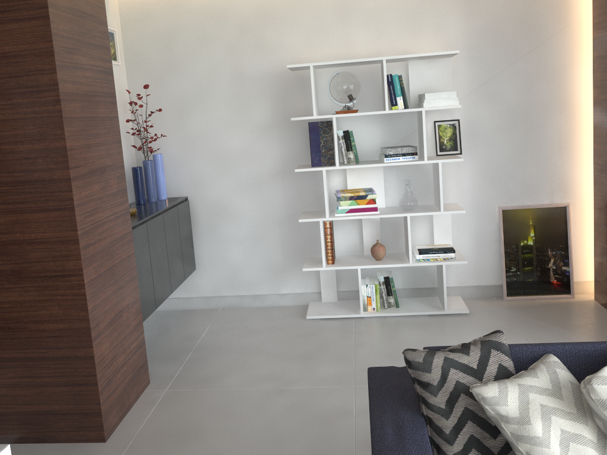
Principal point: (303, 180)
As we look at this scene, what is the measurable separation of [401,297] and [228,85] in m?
2.08

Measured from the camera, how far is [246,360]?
3.23m

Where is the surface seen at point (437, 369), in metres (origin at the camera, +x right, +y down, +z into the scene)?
(0.43, 0.60, 1.66)

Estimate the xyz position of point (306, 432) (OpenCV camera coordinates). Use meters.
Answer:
(0.01, 1.18, 2.45)

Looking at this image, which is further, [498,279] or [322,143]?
[498,279]

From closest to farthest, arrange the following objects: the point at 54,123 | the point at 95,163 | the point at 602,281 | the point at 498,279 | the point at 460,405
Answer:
the point at 460,405
the point at 54,123
the point at 95,163
the point at 602,281
the point at 498,279

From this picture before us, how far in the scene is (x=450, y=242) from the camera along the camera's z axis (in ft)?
12.8

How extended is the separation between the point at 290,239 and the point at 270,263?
0.83 feet

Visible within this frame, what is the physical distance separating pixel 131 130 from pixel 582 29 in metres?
3.36

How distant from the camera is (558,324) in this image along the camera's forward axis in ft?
11.2

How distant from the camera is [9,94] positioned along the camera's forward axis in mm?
2309

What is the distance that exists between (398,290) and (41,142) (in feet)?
8.95

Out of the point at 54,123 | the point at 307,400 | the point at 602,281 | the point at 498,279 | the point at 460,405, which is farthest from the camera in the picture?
the point at 498,279

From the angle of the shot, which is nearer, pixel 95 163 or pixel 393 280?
pixel 95 163

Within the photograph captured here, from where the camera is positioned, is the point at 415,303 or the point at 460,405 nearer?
the point at 460,405

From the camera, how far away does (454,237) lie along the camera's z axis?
3.92 meters

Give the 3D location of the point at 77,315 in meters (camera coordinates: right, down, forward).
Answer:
(-1.04, 0.62, 2.42)

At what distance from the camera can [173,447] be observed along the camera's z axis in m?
2.41

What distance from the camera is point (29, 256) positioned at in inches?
94.6

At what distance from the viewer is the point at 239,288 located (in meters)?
4.14

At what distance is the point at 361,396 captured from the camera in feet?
8.95

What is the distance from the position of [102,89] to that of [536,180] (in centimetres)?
298

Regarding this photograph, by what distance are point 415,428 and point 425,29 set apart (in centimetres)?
288
